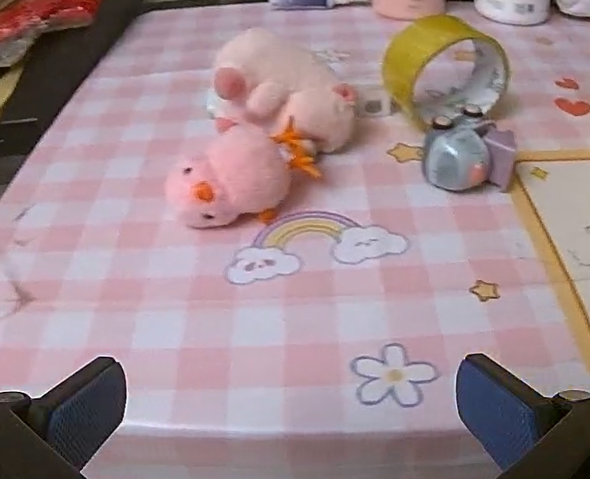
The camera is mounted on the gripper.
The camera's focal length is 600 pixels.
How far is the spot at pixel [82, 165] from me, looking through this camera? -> The spot at pixel [82, 165] sits about 16.9 inches away.
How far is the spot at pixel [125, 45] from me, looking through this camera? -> The spot at pixel [125, 45] sits about 24.3 inches away.
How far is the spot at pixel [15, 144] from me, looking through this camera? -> The spot at pixel [15, 144] sits about 19.6 inches away.
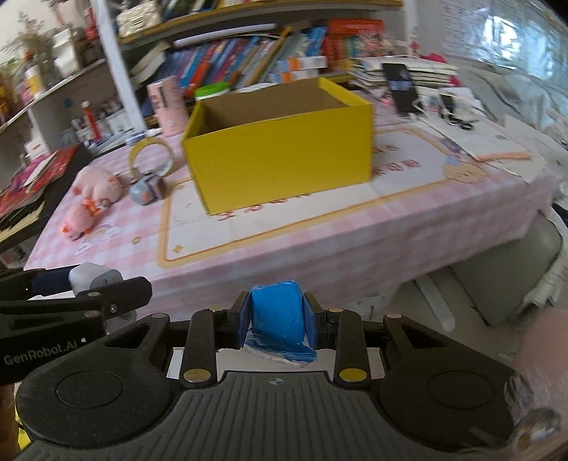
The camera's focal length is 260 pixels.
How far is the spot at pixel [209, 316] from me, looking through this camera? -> The spot at pixel [209, 316] sits about 3.5 inches away.
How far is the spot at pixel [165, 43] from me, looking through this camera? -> The spot at pixel [165, 43] sits about 23.6 inches away.
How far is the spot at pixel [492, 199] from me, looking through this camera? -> The spot at pixel [492, 199] sits about 12.7 inches away.
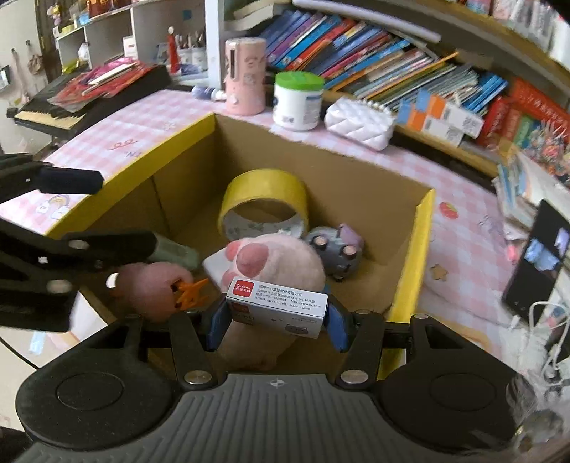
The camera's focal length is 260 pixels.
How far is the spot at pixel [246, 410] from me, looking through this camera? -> The spot at pixel [246, 410] sits about 1.8 inches away.
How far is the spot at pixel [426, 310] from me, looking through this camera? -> The spot at pixel [426, 310] sits about 9.8 inches away.
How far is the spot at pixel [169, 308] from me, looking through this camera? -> The spot at pixel [169, 308] sits about 7.9 inches away.
